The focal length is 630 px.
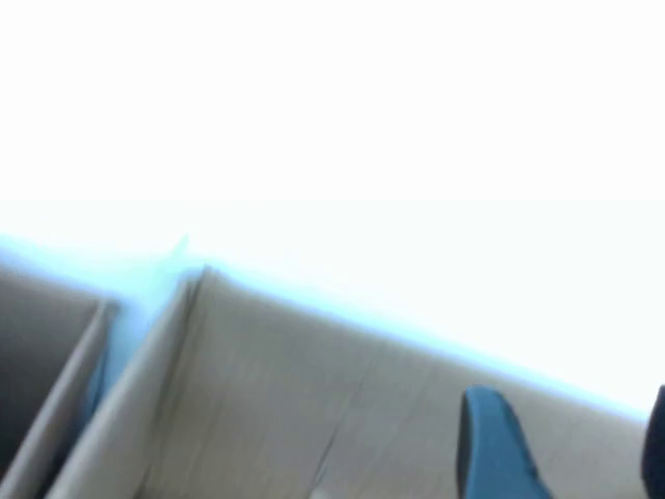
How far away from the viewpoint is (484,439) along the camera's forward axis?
0.306 ft

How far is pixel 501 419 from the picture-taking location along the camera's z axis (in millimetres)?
100

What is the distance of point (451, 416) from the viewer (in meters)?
0.292
